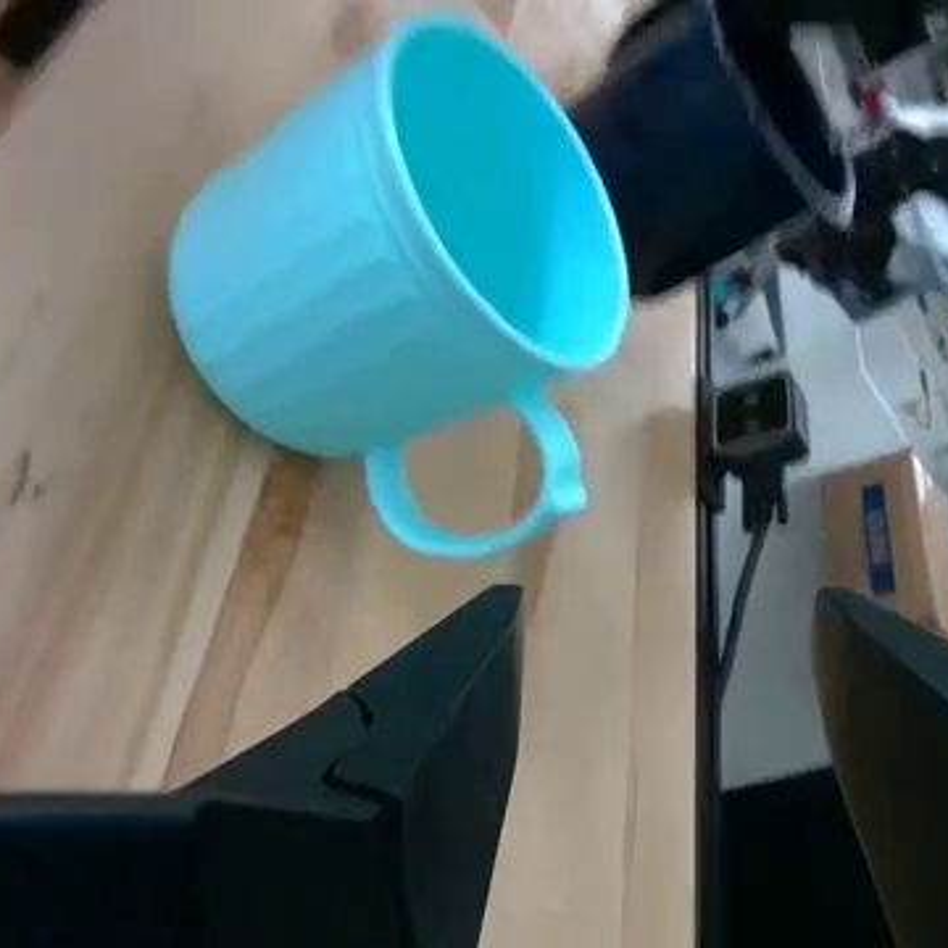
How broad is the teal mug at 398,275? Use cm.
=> 11.1
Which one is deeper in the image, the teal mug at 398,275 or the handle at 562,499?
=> handle
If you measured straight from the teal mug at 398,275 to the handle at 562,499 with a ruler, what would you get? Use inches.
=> 2.5
